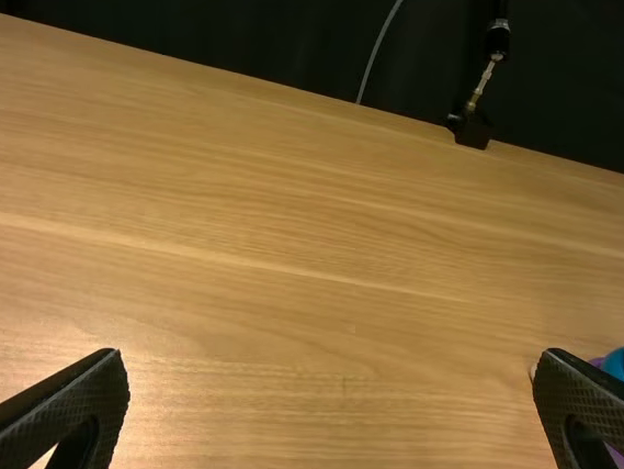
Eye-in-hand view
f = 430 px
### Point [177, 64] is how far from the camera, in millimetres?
~546 mm.

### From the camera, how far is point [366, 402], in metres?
~0.249 m.

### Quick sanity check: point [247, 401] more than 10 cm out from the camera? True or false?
True.

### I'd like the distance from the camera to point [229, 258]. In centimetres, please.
~31.0 cm.

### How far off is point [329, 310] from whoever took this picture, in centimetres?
~29.7 cm.

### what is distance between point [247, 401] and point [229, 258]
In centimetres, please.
~10.9 cm.

